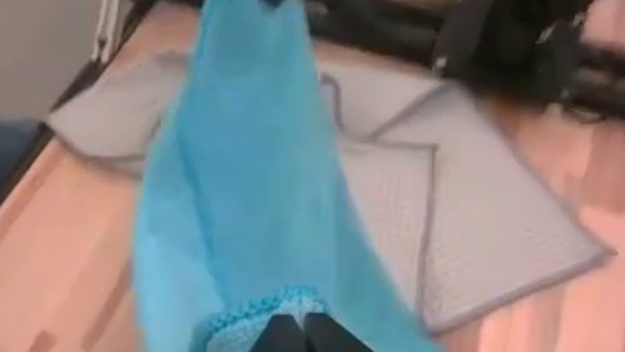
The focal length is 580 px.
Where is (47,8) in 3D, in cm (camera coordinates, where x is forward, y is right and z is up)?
(67.3, -31.4, 19.9)

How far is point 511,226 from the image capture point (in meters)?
0.489

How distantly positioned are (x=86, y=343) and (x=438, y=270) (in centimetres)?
27.2

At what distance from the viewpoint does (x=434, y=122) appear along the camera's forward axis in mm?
545

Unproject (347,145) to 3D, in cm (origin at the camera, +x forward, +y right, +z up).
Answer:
(51.8, 2.8, 2.5)

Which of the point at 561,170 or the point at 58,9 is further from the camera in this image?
the point at 58,9

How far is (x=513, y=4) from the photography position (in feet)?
1.753

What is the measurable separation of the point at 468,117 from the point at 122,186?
1.036 feet

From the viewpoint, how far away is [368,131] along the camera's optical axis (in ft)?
1.736

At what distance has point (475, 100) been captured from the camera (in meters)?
0.573

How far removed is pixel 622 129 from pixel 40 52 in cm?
58.8

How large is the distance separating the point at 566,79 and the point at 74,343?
18.82 inches

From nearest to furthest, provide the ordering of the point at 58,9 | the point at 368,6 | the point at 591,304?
the point at 591,304 → the point at 368,6 → the point at 58,9

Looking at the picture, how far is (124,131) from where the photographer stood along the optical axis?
0.516 meters

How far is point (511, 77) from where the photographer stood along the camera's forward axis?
56.5 centimetres

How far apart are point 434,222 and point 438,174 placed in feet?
0.161

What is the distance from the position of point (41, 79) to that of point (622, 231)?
1.853ft

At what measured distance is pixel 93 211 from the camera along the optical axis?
0.473 m

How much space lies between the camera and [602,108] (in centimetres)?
57.1

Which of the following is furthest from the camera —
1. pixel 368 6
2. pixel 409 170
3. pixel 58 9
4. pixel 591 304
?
pixel 58 9

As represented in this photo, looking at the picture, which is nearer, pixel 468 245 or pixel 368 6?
pixel 468 245

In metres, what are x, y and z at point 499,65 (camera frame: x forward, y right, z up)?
(0.570, 0.167, 0.099)

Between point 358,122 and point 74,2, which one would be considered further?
point 74,2
